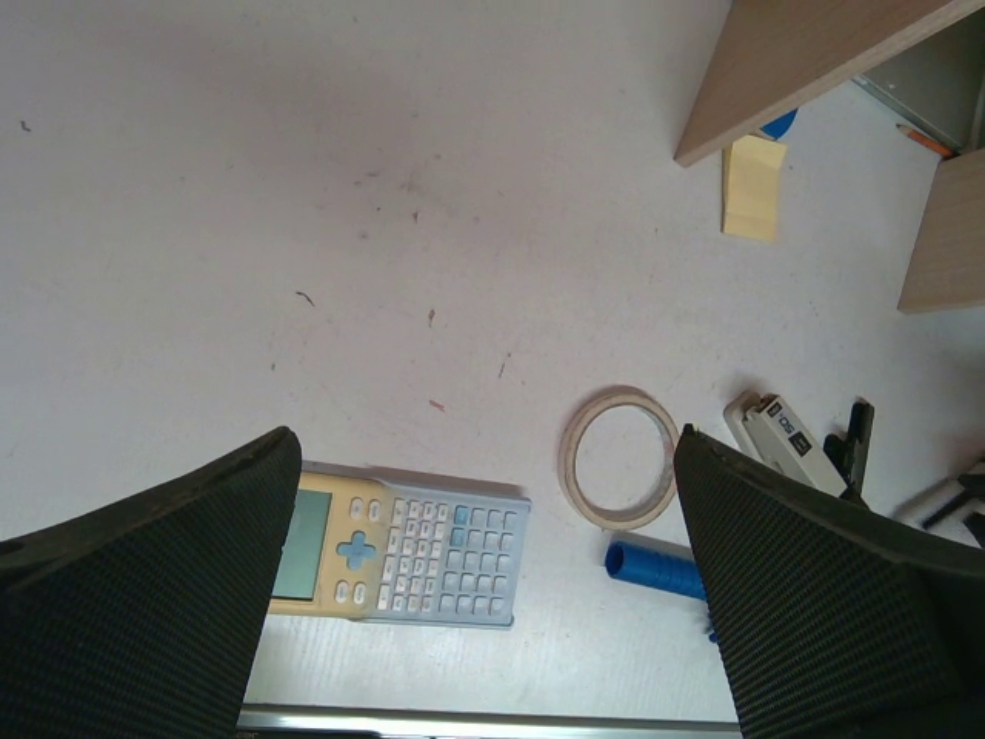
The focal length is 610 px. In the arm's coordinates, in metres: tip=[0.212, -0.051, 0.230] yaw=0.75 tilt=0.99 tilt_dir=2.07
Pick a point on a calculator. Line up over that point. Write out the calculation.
Calculator: at (377, 550)
Spot straight below the gripper: (356, 421)
Gap right in the picture ≈ 0.011 m
Gap up in the picture ≈ -0.073 m
Picture right, in the arm's axes = (cos(yaw), sin(yaw)) = (cos(0.75), sin(0.75)) = (0.732, 0.682)
Picture up, in the arm's axes = (-sin(yaw), cos(yaw)) = (-0.682, 0.732)
Move = gap right · picture right + gap up · picture up = 0.011 · (0.732, 0.682) + (-0.073) · (-0.682, 0.732) = (0.058, -0.046) m
Goal = tip + move = (0.212, -0.051) + (0.058, -0.046) = (0.270, -0.097) m
Distance to move = √(0.058² + (-0.046)²) = 0.074 m
Lined up already (within 0.02 m)? 0.074 ≥ 0.02, so no
